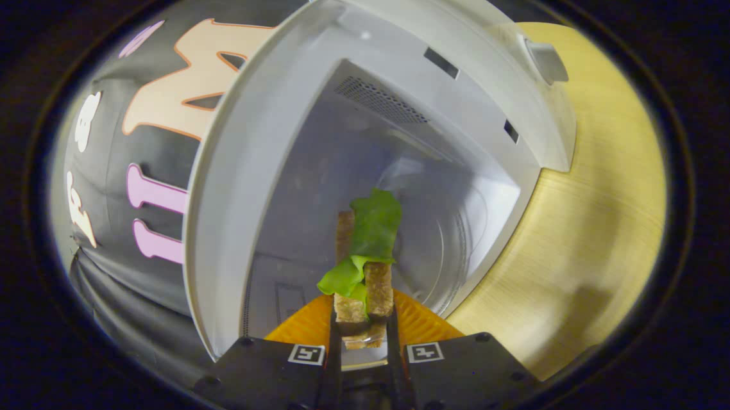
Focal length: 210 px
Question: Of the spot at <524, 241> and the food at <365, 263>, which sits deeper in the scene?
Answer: spot at <524, 241>

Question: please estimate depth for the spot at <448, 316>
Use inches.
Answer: 7.3

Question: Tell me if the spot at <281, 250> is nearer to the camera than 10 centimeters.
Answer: No

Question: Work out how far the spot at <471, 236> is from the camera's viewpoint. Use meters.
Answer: 0.165

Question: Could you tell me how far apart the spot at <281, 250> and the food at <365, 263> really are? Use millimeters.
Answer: 196

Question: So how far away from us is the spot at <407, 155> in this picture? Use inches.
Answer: 11.1

